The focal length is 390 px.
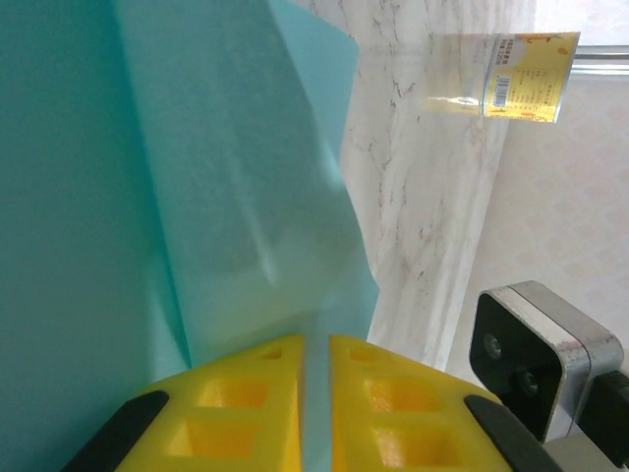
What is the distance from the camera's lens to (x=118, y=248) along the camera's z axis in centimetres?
6.1

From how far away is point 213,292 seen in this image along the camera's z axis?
0.244 ft

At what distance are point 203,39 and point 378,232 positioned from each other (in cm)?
12.5

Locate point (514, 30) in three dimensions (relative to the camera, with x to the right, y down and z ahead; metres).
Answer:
(0.226, -0.228, 0.428)

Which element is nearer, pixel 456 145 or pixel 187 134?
pixel 187 134

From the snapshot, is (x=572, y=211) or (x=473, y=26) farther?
(x=572, y=211)

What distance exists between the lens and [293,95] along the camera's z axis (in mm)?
79

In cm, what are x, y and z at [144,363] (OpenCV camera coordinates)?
(-3.1, 2.4, 7.1)

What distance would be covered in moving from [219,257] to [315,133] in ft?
0.116

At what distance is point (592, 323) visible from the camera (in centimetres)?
12.3

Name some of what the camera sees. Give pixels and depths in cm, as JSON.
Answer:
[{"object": "creased paper", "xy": [197, 177], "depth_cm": 6.6}, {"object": "yellow can", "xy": [521, 74], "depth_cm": 32.3}]

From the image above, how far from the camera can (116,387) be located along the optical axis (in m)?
0.067

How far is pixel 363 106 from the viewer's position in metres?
0.128

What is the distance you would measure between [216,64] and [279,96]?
0.051 feet

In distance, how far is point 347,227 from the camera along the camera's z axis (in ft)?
0.338

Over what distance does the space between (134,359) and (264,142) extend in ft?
0.155

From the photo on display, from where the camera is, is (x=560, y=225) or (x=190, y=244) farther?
(x=560, y=225)

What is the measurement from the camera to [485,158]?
0.458 m
